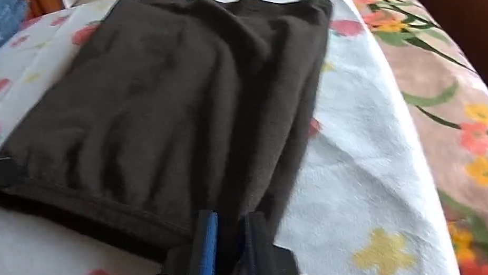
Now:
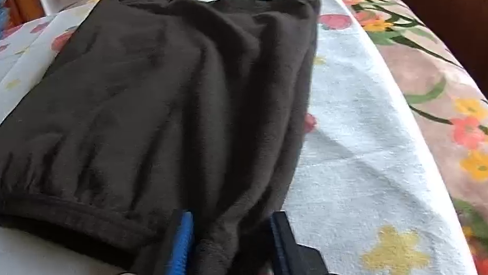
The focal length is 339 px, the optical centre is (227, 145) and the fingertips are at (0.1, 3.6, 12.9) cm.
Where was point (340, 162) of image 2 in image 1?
[340, 167]
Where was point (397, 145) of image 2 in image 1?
[394, 153]
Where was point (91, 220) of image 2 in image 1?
[114, 215]
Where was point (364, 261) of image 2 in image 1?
[354, 259]
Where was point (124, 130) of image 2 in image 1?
[142, 128]
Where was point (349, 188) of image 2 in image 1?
[347, 191]
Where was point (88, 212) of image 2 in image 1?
[111, 207]
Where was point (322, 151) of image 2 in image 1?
[324, 155]
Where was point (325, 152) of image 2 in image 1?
[327, 156]
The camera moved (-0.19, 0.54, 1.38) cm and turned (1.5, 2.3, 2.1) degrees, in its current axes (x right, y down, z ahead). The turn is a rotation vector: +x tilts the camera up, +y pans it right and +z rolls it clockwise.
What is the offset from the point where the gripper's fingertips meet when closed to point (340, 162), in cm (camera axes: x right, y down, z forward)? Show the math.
In image 1: (340, 167)
Lens distortion: small
Corrected for the turn = (340, 167) rotated by (-1.5, -2.3, -2.1) degrees = (326, 172)
Disparity in x = 326 - 340 = -14 px
Pixels from centre = 326 - 227 = 99 px
Depth = (focal length · move right - pixels from centre · move ahead) / disparity = (339 · (-0.19) - 99 · 1.38) / (-14) = (-64.41 - 136.62) / (-14) = -201.03 / (-14) = 14.4 cm
Right of the camera ≈ 5.0 cm
Down from the camera ≈ 0.8 cm
From the fingertips = (right, down, depth) - fingertips = (5.0, 0.8, 14.4) - (0.1, 3.6, 12.9) = (4.9, -2.8, 1.5) cm
Between the fingers? no
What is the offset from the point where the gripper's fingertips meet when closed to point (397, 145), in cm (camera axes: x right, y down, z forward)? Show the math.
In image 1: (394, 153)
Lens distortion: large, but it has little effect on this depth
Corrected for the turn = (394, 153) rotated by (-1.5, -2.3, -2.1) degrees = (378, 156)
Disparity in x = 378 - 397 = -19 px
Pixels from centre = 378 - 227 = 151 px
Depth = (focal length · move right - pixels from centre · move ahead) / disparity = (339 · (-0.19) - 151 · 1.38) / (-19) = (-64.41 - 208.38) / (-19) = -272.79 / (-19) = 14.4 cm
Right of the camera ≈ 8.0 cm
Down from the camera ≈ 0.0 cm
From the fingertips = (right, down, depth) - fingertips = (8.0, 0.0, 14.4) - (0.1, 3.6, 12.9) = (7.9, -3.6, 1.5) cm
Between the fingers? no
